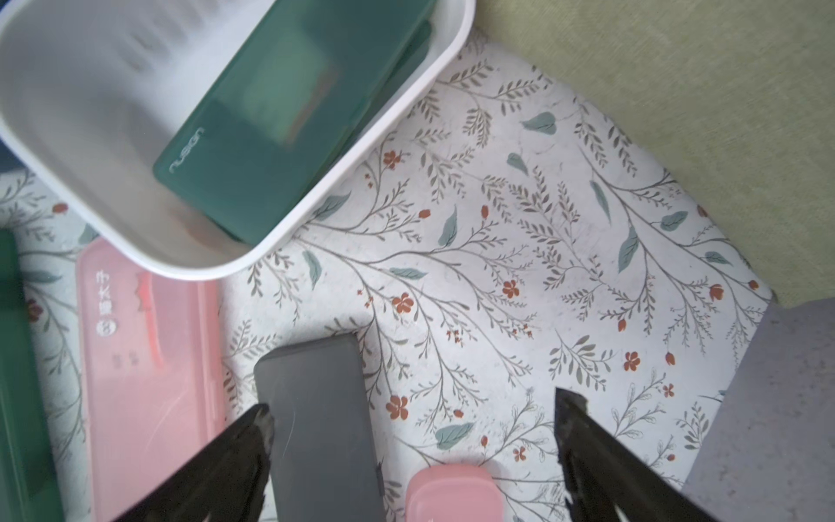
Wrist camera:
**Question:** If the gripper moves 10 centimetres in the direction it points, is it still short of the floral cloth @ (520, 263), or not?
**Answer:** Yes

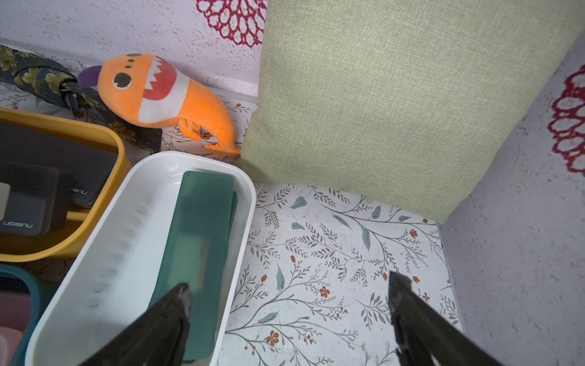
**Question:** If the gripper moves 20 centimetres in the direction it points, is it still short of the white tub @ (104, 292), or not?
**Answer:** No

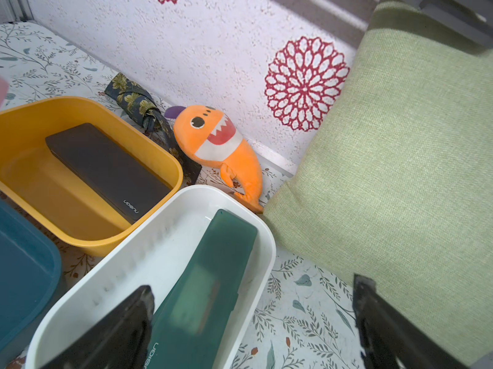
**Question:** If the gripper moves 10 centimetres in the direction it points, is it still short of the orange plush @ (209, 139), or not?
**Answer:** Yes

